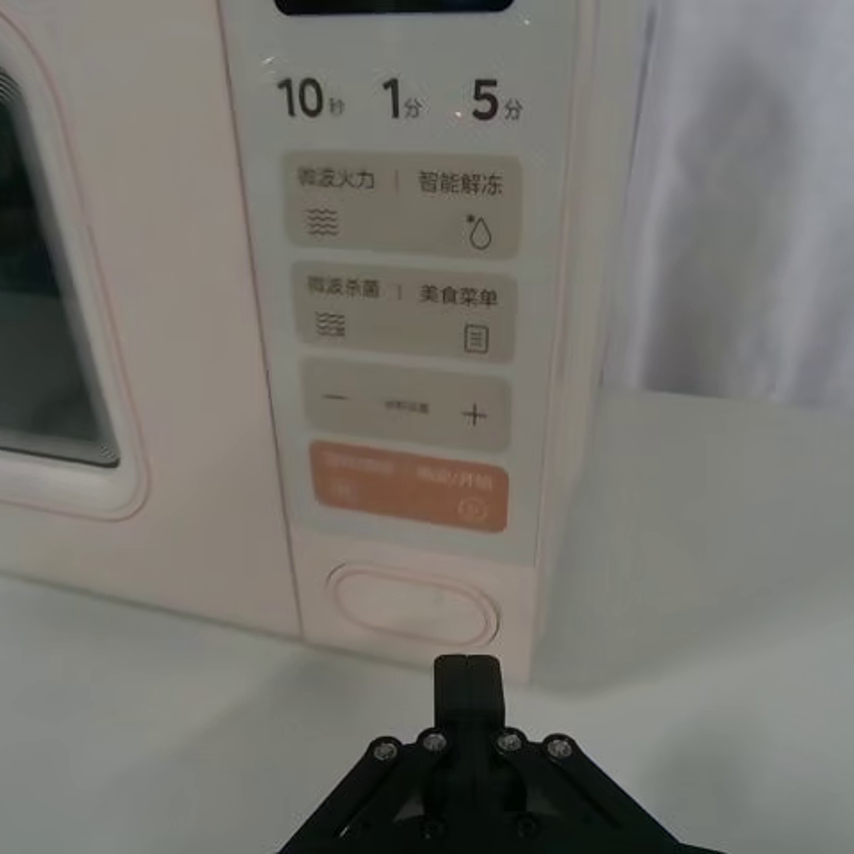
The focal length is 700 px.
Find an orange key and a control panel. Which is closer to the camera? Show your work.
Orange key: at (406, 493), depth: about 20.4 cm
Control panel: at (406, 340), depth: about 18.0 cm
Compare the depths: 18.0 < 20.4
Closer: control panel
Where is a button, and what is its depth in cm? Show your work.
Location: (411, 611)
Edges: (329, 588), (496, 624)
Size in the image = sqrt((496 - 329)^2 + (624 - 588)^2) = 171 px
Real size: about 5.6 cm
Distance = focal length * real size / size in the image = 700 * 5.6 / 171 = 22.9 cm
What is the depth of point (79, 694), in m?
0.25
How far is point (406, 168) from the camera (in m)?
0.16
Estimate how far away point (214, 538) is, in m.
0.24
